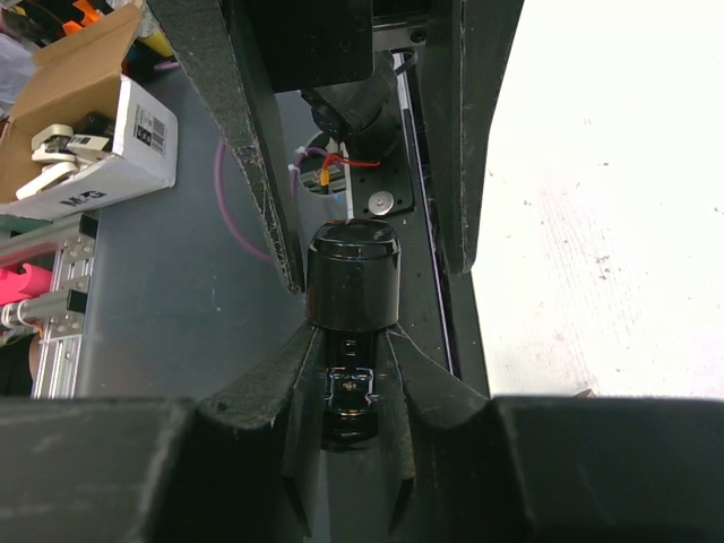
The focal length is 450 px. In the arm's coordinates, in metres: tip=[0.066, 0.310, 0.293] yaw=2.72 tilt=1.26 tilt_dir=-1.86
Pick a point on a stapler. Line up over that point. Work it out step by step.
Stapler: pixel (353, 283)
Going straight down, the gripper lands at: (350, 325)
Error right in the image ≈ 0.013 m
Error up in the image ≈ 0.003 m
Image right, in the arm's axes = (cos(yaw), sin(yaw)) = (cos(2.72), sin(2.72)) = (-0.912, 0.409)
Image up, in the arm's axes = (-sin(yaw), cos(yaw)) = (-0.409, -0.912)
Move = error right · image right + error up · image up = 0.013 · (-0.912, 0.409) + 0.003 · (-0.409, -0.912) = (-0.013, 0.003) m
New position = tip + move = (0.066, 0.310) + (-0.013, 0.003) = (0.053, 0.313) m
Distance to move = √((-0.013)² + 0.003²) = 0.013 m
Lined up to begin with (within 0.02 m)? 0.013 < 0.02, so yes
